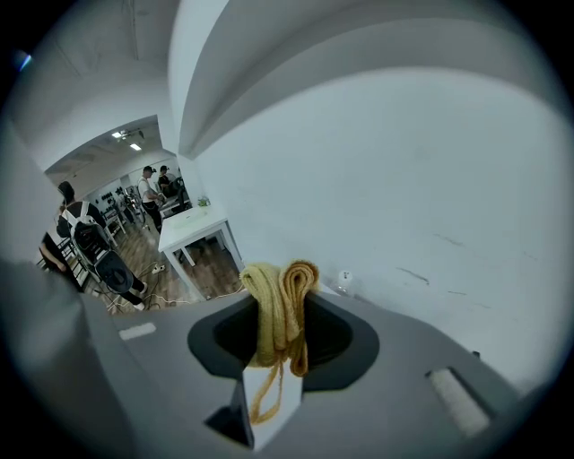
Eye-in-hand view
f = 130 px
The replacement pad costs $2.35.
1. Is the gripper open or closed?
The gripper looks closed on the yellowish fabric.
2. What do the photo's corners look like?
Dark, with a fisheye vignette
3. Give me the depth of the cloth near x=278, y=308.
The camera is separated from the cloth near x=278, y=308 by 80mm.
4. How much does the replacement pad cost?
$2.35
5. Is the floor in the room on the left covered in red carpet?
No, the floor there looks like brown wood, not red carpet.
